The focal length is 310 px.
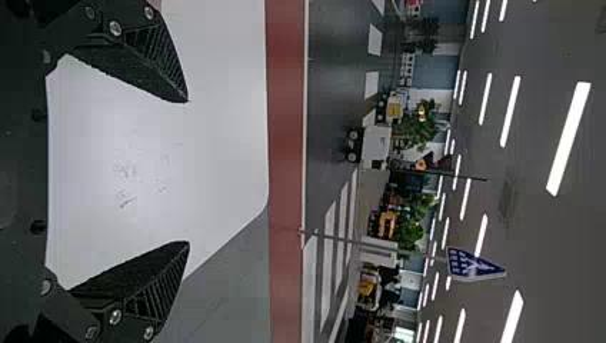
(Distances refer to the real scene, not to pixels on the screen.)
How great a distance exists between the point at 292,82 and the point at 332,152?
6.230 ft

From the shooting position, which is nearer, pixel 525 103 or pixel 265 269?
pixel 265 269

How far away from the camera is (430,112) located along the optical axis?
965.0cm

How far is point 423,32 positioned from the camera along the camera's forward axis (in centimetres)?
1350.9

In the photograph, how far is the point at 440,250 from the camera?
11392 mm

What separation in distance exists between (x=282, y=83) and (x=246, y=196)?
2.157 meters

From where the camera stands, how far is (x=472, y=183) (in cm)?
787.8

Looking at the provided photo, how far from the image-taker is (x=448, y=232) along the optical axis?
34.188ft

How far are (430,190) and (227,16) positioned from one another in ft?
48.253

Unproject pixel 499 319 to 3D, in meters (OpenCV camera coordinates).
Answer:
(2.976, 2.316, 4.768)

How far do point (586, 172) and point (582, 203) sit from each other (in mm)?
307

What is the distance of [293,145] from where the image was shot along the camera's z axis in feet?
9.876

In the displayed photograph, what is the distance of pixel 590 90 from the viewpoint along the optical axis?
3093 mm

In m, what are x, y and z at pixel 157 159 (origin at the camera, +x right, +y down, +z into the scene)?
(-0.169, -0.012, 0.349)

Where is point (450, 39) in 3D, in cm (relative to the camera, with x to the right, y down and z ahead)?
(619.6, -567.0, 1333.1)

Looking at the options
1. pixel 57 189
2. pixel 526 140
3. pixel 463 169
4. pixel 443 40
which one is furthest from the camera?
pixel 443 40

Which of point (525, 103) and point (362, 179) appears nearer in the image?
point (525, 103)

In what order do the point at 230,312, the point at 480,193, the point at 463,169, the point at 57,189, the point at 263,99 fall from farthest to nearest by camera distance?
the point at 463,169
the point at 480,193
the point at 230,312
the point at 263,99
the point at 57,189

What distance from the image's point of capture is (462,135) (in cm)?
1052.3

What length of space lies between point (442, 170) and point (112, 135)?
6.637 metres

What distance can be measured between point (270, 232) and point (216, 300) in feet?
2.721

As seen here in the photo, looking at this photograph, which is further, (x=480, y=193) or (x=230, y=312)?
(x=480, y=193)

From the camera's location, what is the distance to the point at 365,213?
8.633m
